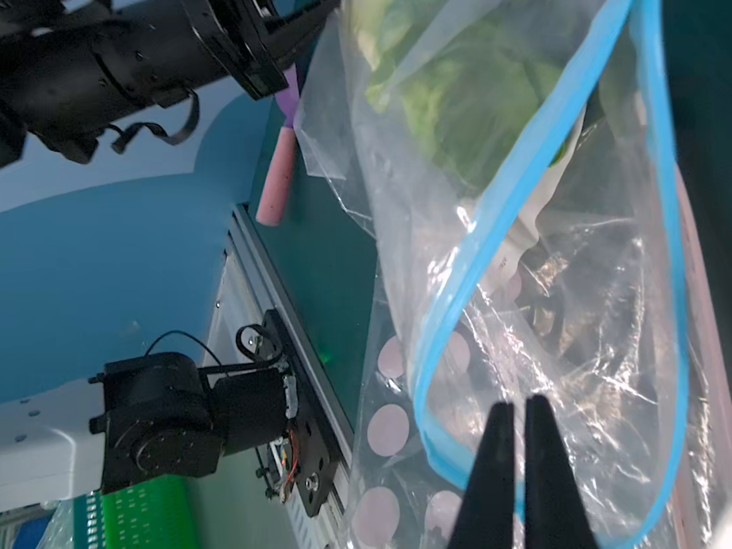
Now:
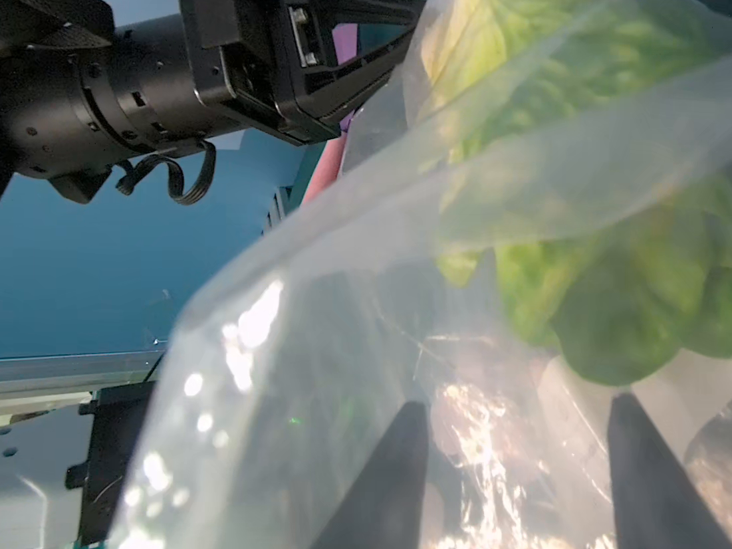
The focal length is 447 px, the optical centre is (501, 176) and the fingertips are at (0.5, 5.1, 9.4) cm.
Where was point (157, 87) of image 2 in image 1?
[152, 45]
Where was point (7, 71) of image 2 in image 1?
[26, 48]
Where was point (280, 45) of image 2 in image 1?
[241, 4]
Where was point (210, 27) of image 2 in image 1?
out of view
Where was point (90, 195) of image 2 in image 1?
[89, 156]
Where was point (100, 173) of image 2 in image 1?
[94, 138]
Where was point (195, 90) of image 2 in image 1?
[191, 32]
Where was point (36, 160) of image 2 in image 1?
[52, 117]
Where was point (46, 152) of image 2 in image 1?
[63, 108]
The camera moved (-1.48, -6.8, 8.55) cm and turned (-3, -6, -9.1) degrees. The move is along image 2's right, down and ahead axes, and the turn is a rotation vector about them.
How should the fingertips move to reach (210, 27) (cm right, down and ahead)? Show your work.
In image 1: out of view, so can't triangulate
Depth ≈ 17.6 cm
Right of the camera ≈ -11.5 cm
Down from the camera ≈ -5.4 cm
From the fingertips = (right, down, depth) − fingertips = (-11.5, -5.4, 17.6) − (0.5, 5.1, 9.4) = (-12.0, -10.5, 8.2) cm
If I closed now, would that point be between the fingertips? no
